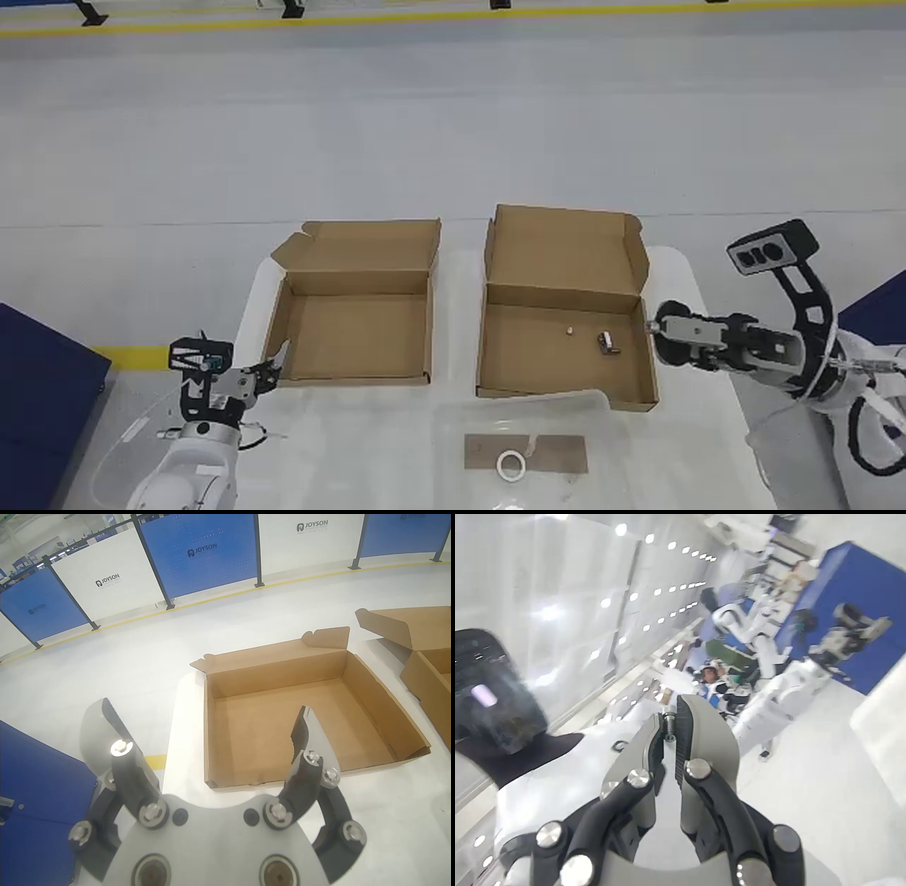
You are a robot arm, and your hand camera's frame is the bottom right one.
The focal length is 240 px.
Tell me the distance from the camera to the spot at pixel (x=613, y=682). [meters] Return JSON.
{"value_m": 7.1}
What's the distance from my viewpoint to the spot at pixel (x=805, y=830) in meters? Return JSON.
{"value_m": 1.8}
Let me know the depth of the spot at pixel (x=835, y=864). [meters] Return JSON.
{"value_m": 1.4}
What's the range from the camera to the spot at pixel (x=802, y=547) in meters? Return JSON.
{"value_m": 5.4}
